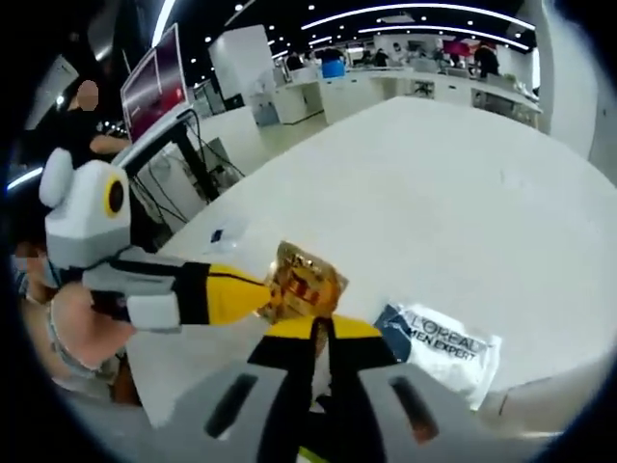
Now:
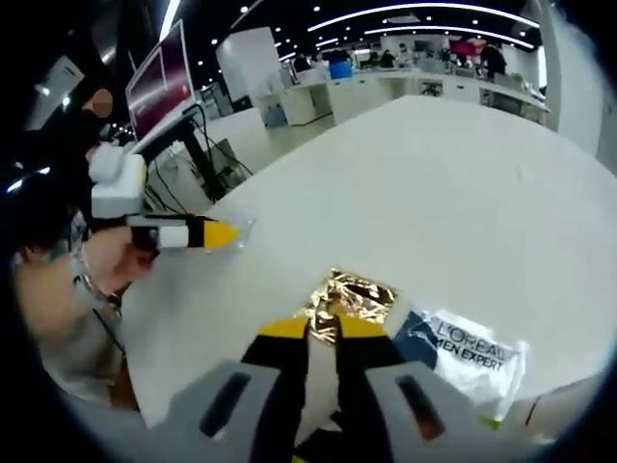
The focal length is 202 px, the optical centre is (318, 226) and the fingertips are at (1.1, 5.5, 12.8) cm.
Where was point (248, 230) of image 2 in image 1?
[241, 231]
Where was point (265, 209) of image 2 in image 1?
[257, 212]
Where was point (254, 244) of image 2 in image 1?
[247, 244]
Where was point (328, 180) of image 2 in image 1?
[315, 185]
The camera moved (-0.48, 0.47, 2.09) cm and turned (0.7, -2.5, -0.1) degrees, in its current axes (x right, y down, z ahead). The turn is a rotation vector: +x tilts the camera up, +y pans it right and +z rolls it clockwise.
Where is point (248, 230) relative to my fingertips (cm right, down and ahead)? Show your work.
Match in image 1: (241, 231)
Lens distortion: small
Without the rotation = (241, 231) rotated by (-0.7, 2.5, 0.1) degrees = (251, 233)
Parallax in x = 251 - 248 = 3 px, too small to triangulate
Estimated depth ≈ 25.9 cm
Right of the camera ≈ -9.4 cm
Down from the camera ≈ 0.4 cm
Offset = (right, down, depth) - fingertips = (-9.4, 0.4, 25.9) - (1.1, 5.5, 12.8) = (-10.5, -5.1, 13.1) cm
Would closing now pinch that exact spot? no
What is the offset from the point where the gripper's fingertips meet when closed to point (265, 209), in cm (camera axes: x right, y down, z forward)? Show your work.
Match in image 1: (257, 212)
Lens distortion: small
Without the rotation = (257, 212) rotated by (-0.7, 2.5, 0.1) degrees = (267, 215)
Parallax in y = 215 - 209 = 6 px, too small to triangulate
Estimated depth ≈ 28.2 cm
Right of the camera ≈ -7.6 cm
Down from the camera ≈ -2.4 cm
Offset = (right, down, depth) - fingertips = (-7.6, -2.4, 28.2) - (1.1, 5.5, 12.8) = (-8.7, -7.9, 15.4) cm
Would closing now pinch that exact spot? no
